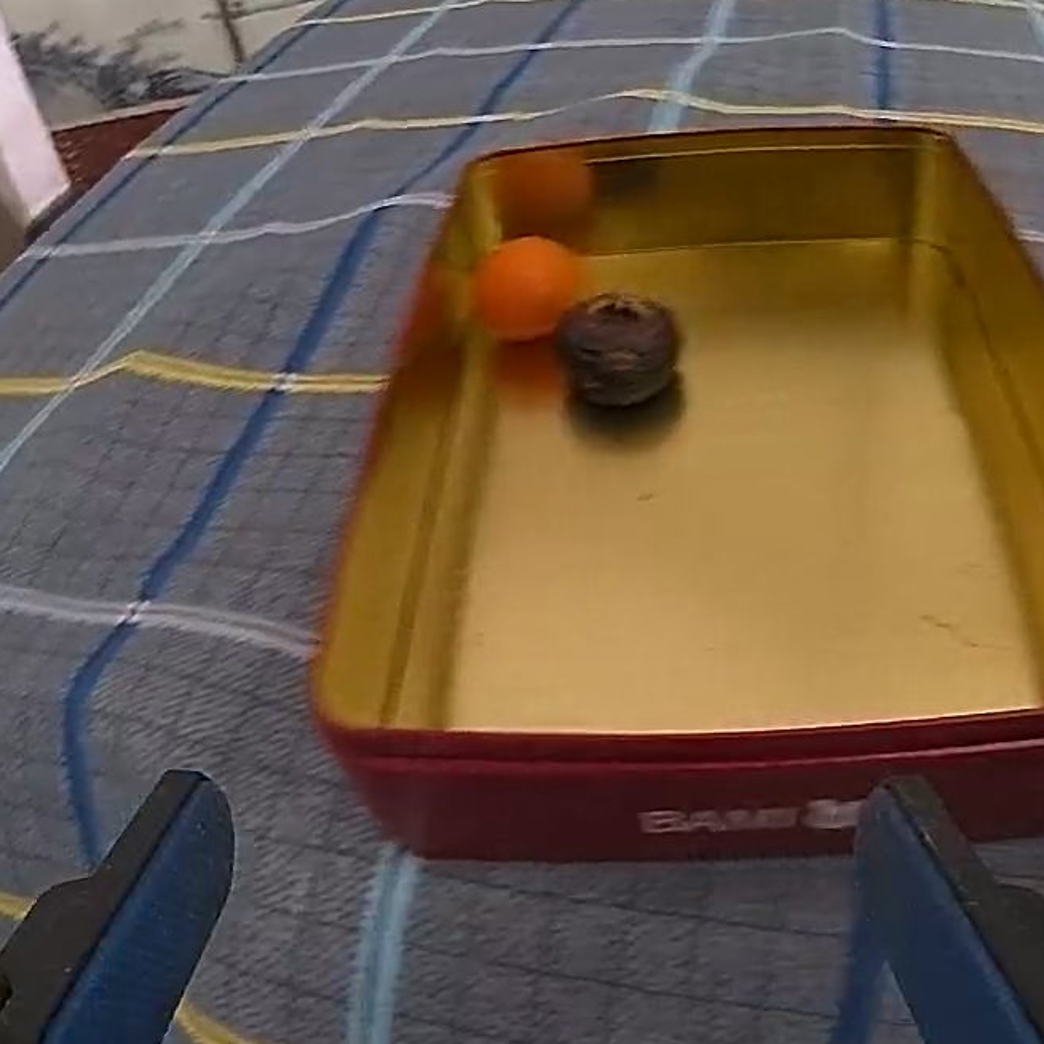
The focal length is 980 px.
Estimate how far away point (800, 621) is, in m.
0.236
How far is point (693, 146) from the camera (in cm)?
32.5
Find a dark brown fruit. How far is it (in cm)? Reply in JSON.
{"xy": [618, 344], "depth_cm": 28.7}
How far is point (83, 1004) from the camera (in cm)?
6.9
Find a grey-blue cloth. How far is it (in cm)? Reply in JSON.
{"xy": [655, 1035], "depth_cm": 18.0}
